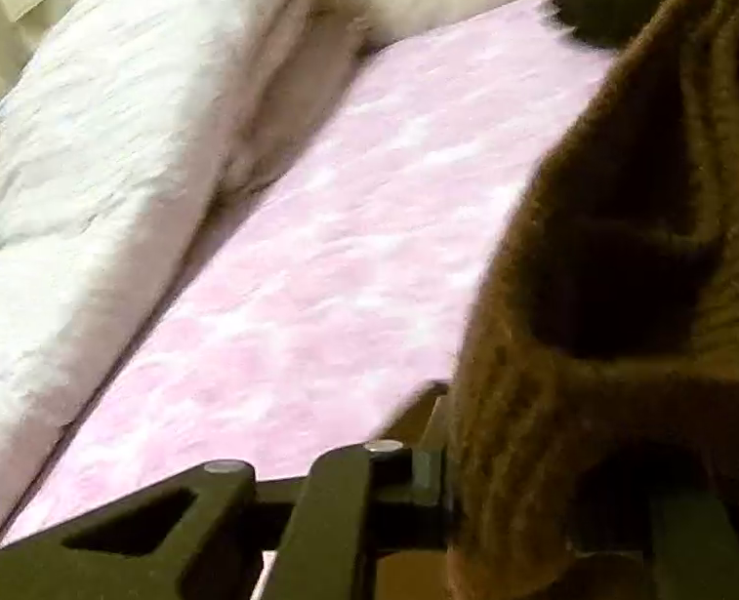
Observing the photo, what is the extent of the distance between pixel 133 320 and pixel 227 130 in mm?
279

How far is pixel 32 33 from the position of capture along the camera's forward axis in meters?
1.754

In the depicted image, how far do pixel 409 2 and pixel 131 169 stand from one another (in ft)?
1.697

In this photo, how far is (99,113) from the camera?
37.48 inches

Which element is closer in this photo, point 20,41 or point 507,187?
point 507,187

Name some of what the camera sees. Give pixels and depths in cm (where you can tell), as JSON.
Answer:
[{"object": "pink bed", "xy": [331, 242], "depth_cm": 72.5}, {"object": "rolled white duvet", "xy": [136, 125], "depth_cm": 88.1}, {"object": "brown knitted garment", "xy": [653, 242]}]

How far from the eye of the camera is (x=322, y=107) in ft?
3.443

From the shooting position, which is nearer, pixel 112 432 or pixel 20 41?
pixel 112 432

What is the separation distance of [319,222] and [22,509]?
441mm

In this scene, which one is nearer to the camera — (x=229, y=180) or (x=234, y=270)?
(x=234, y=270)

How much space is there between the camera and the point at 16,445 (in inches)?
26.65

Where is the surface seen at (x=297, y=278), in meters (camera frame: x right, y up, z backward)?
(-0.071, 0.020, -0.707)

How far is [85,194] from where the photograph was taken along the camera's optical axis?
35.75 inches

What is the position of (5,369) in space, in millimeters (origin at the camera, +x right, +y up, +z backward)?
(-397, -81, -711)

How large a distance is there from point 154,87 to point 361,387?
0.563 m

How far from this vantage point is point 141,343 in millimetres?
795

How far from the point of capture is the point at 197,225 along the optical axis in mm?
889

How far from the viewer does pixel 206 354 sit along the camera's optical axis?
2.268 ft
